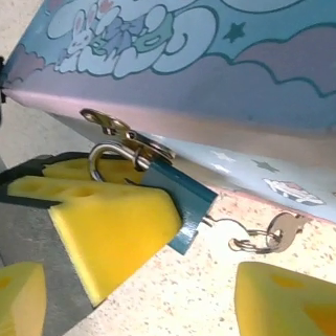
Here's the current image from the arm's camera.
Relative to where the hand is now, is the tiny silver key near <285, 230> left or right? right
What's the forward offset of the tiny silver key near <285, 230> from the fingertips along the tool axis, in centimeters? 10.8 cm
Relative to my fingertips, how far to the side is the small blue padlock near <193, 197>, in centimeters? right 1.7 cm
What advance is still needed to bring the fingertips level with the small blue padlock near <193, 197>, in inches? 1.6 in
